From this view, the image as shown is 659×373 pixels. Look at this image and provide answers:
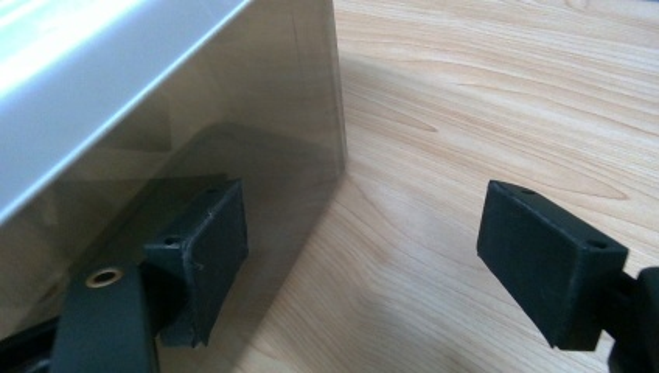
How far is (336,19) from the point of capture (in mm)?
310

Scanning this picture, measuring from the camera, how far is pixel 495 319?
0.140 meters

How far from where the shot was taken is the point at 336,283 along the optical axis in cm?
16.1

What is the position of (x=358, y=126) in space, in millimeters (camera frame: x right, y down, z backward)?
(19, -39, -222)

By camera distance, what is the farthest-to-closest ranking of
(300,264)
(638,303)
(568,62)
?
1. (568,62)
2. (300,264)
3. (638,303)

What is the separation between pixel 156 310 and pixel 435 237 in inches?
5.20

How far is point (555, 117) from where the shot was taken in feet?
0.648

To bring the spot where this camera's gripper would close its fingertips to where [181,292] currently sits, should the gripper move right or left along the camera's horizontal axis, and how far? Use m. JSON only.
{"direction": "left", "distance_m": 0.039}

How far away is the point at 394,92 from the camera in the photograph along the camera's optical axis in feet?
0.773

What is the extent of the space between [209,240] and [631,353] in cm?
8.6

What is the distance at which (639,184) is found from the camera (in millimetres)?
164

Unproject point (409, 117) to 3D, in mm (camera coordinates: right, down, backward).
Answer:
(52, -44, -219)

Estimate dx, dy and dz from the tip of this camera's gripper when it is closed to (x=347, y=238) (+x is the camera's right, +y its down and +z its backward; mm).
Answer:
(1, 20, -62)

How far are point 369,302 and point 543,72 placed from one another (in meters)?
0.190

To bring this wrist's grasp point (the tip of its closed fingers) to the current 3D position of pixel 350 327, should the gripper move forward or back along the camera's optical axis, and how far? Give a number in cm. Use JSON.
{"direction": "forward", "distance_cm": 3.5}

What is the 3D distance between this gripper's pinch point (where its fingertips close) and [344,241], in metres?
0.065

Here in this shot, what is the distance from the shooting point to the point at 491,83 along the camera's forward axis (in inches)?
8.82

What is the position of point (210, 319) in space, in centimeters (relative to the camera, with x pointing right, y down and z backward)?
(-2.6, 3.0, -7.5)

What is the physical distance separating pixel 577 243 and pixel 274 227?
0.143 m

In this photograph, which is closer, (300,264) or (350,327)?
(350,327)

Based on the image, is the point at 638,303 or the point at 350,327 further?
the point at 350,327

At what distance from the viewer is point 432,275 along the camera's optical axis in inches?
6.10

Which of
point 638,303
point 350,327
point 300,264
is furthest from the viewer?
point 300,264

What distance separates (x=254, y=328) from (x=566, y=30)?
0.287 meters

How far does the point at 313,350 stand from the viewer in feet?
0.475

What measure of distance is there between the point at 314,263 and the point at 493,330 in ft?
0.273

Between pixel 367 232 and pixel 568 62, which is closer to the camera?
pixel 367 232
